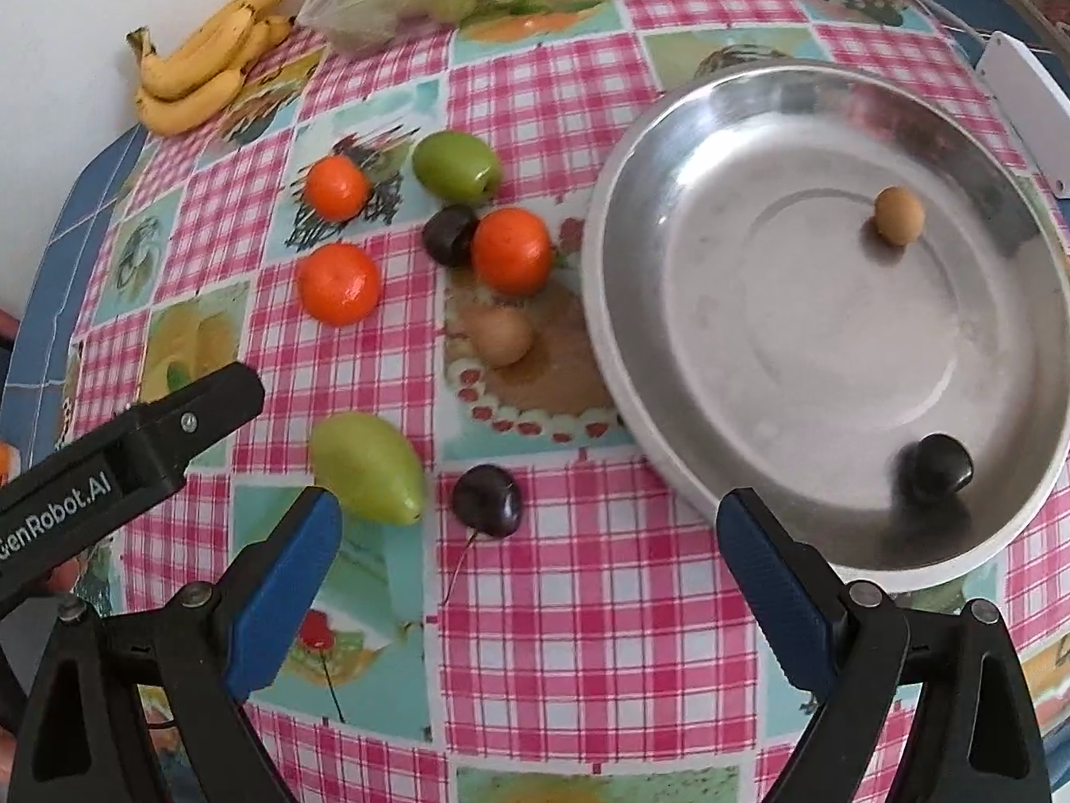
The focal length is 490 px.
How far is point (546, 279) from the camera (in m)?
0.214
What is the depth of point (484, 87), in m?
0.268
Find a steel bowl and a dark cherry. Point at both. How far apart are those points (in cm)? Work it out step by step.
Steel bowl: at (776, 351), depth ≈ 17.9 cm
Dark cherry: at (486, 501), depth ≈ 16.9 cm
Difference in the image plane ≈ 12.8 cm
Depth difference = 17.9 - 16.9 = 1.0 cm
Total distance = √(difference in the image plane² + depth difference²) = √(12.8² + 1.0²) = 12.8 cm
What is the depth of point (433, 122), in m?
0.269
